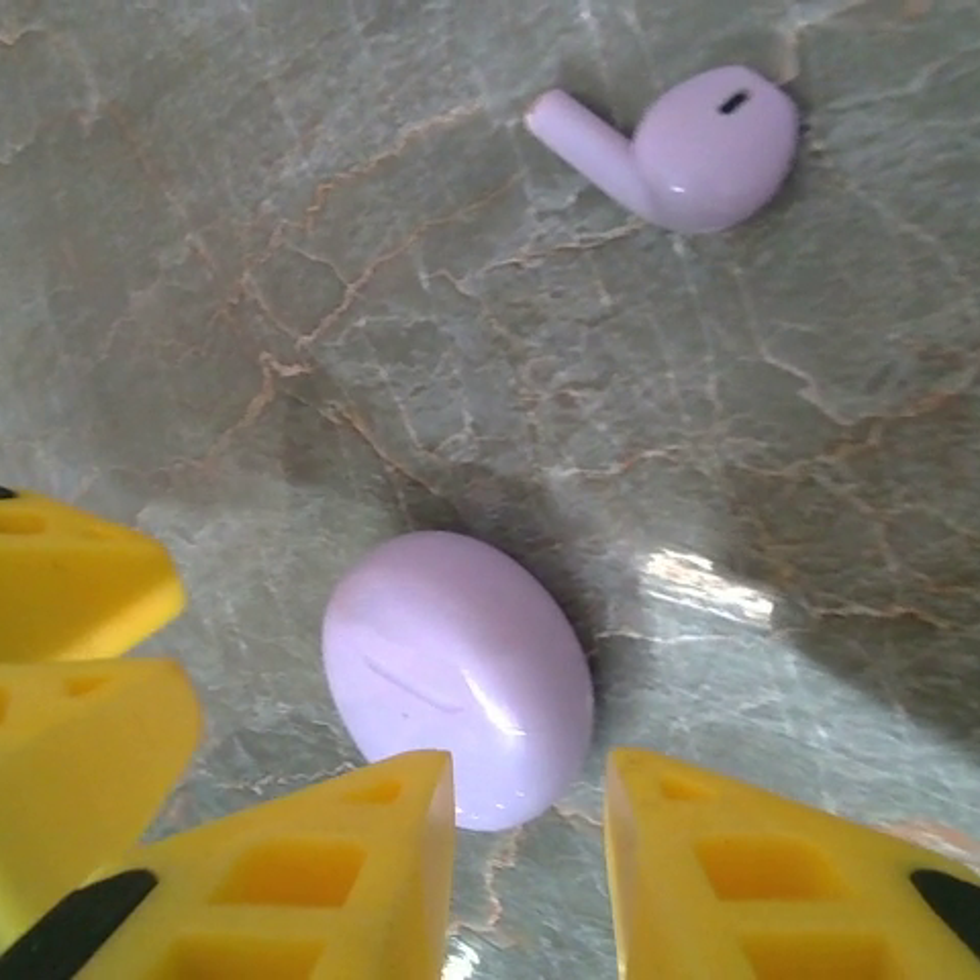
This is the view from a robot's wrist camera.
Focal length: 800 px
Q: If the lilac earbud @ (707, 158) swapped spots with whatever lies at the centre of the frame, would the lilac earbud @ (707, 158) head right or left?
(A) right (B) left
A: B
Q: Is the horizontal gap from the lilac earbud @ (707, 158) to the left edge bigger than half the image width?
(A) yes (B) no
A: A
